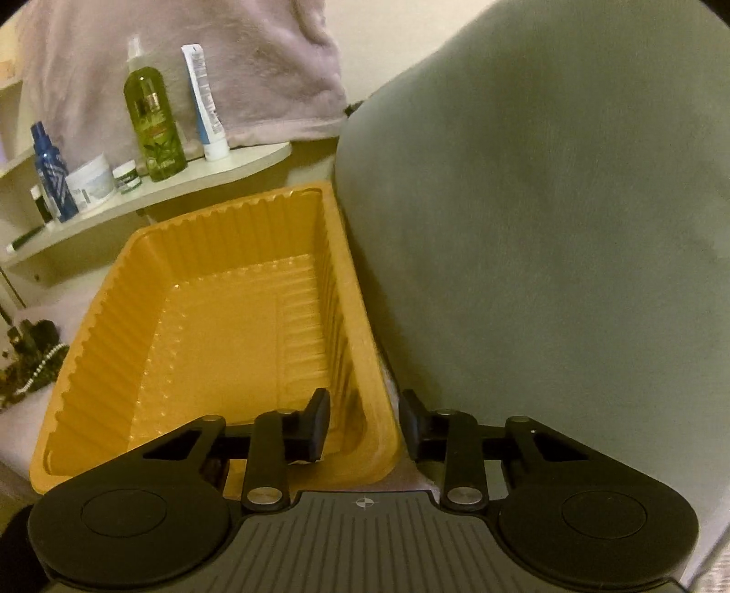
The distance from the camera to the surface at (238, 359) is 25.5cm.
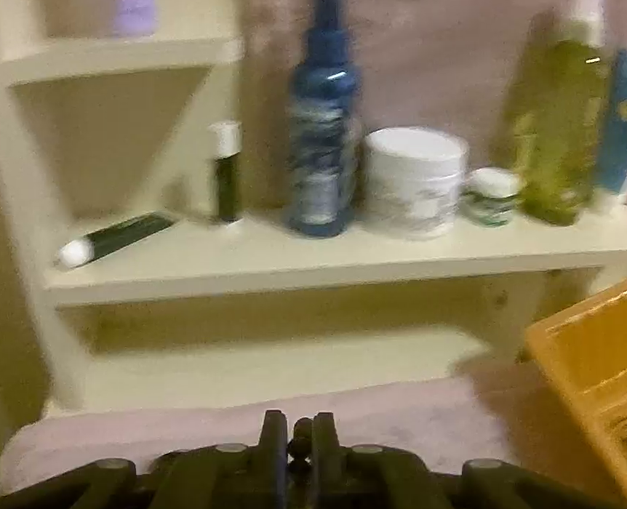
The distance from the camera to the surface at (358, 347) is 40.2cm.
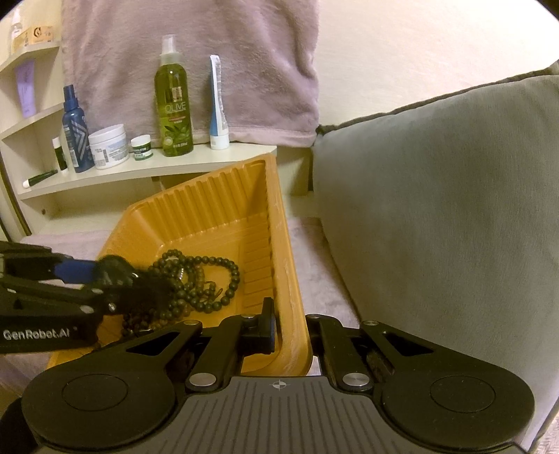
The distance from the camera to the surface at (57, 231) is 36.8cm.
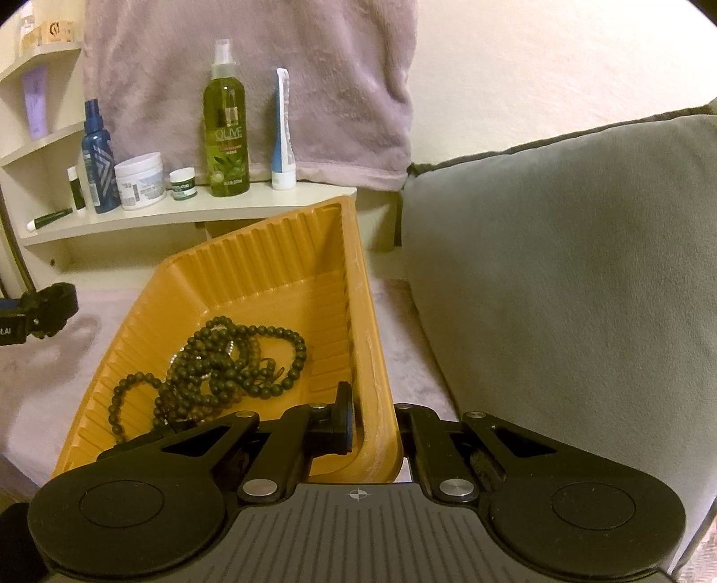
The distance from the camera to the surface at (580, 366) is 15.5cm.
